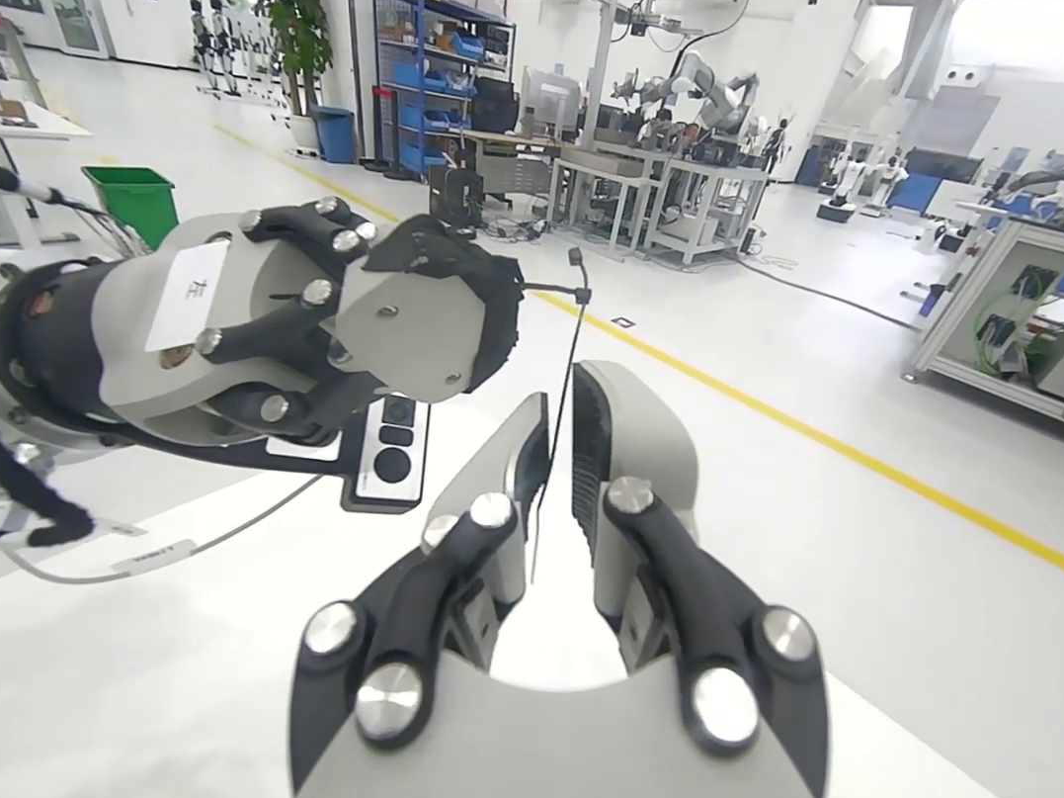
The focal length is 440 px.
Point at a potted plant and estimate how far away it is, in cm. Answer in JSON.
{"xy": [291, 5], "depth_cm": 396.2}
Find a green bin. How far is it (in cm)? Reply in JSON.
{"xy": [138, 197], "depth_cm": 182.8}
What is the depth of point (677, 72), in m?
3.19
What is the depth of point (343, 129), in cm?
444.4
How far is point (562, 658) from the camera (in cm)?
37.7
